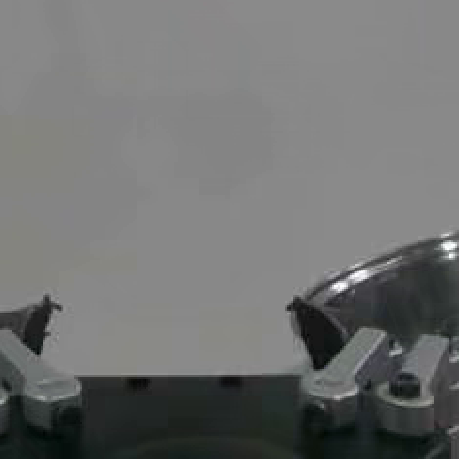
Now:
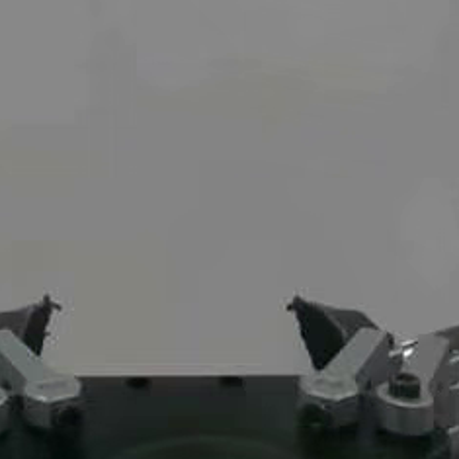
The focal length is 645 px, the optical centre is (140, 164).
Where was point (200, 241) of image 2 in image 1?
[145, 184]
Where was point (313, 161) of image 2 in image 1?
[255, 97]
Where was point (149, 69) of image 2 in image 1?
[83, 9]
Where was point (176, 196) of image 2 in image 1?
[119, 140]
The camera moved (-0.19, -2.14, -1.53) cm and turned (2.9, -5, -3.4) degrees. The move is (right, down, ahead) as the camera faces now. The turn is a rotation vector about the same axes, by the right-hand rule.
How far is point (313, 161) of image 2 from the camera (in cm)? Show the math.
Match in image 1: (255, 97)
Lens distortion: small
Corrected for the turn = (255, 97) rotated by (-2.9, 5, 3.4) degrees = (316, 138)
Disparity in y = 138 − 161 = -23 px
Pixels from centre = 138 − 164 = -26 px
Depth = (focal length × move down − pixels from centre × move ahead) / disparity = (645 × (-2.14) − (-26) × (-1.53)) / (-23) = (-1380.3 − 39.78) / (-23) = -1420.08 / (-23) = 61.7 cm
